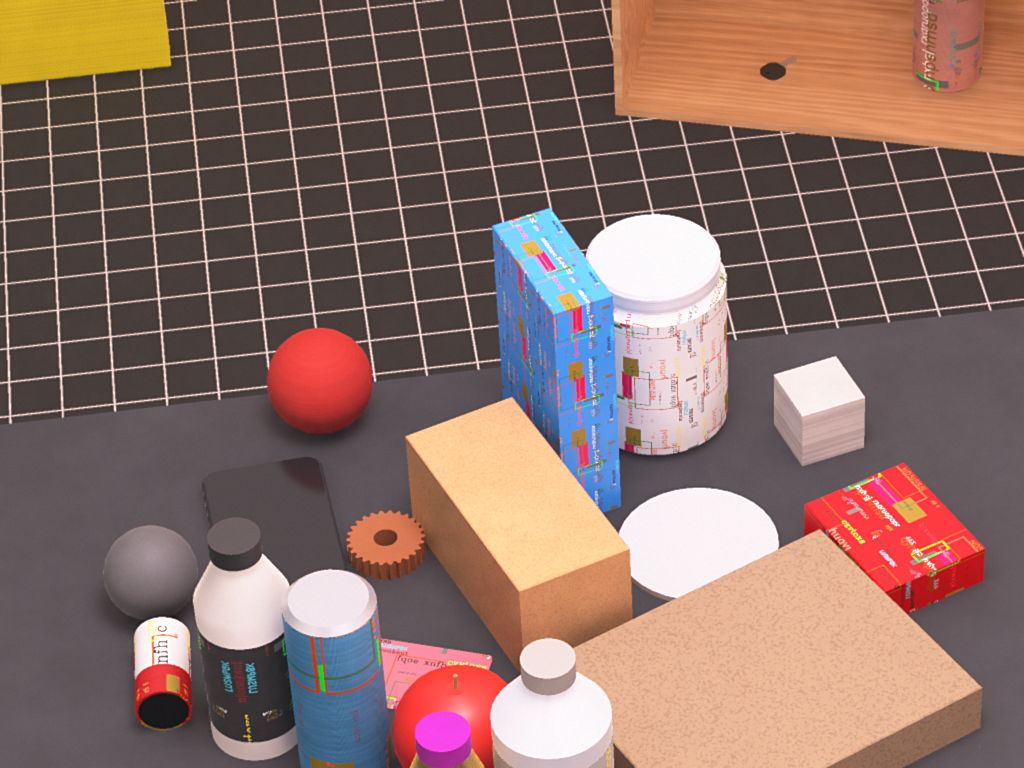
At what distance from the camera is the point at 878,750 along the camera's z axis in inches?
83.17

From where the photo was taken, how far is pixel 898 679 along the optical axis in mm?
2141

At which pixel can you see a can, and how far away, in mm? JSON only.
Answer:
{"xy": [336, 671], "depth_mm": 2072}

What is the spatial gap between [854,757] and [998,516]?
24.8 cm

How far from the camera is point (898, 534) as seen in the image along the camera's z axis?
2239 millimetres

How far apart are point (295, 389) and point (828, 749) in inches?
17.17

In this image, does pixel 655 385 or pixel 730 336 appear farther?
pixel 730 336

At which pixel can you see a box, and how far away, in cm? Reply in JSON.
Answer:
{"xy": [780, 673], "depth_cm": 214.9}

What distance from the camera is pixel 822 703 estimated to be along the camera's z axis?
6.987 ft

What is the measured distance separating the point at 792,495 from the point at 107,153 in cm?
172.9

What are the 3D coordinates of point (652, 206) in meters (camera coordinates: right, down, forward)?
(0.142, -0.180, 3.796)

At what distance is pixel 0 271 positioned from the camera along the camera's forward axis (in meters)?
3.767

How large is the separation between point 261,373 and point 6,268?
31.8cm

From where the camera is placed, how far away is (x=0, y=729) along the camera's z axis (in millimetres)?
2193

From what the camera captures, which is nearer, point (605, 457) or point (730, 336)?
point (605, 457)

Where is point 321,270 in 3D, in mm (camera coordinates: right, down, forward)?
(-190, -113, 3744)

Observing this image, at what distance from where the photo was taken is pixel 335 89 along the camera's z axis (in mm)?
3969

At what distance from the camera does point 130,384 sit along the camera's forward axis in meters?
3.628

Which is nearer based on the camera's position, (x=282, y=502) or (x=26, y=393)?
(x=282, y=502)
